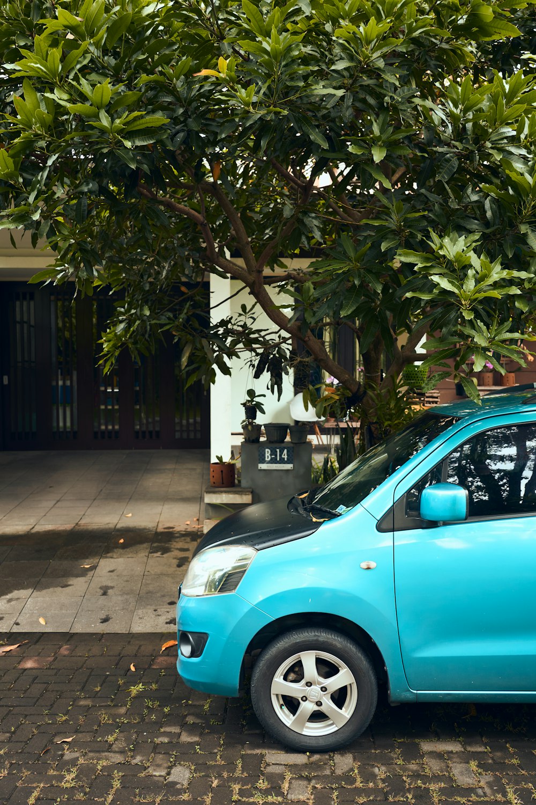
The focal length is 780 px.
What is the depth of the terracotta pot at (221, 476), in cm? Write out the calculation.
Edge pixels: (209, 475), (235, 475)
Physical size ≈ 30.0 cm
Size in pixels = 235 − 209 = 26 px
Depth = focal length × physical size / size in pixels = 780 × 30.0 / 26 = 900.0 cm
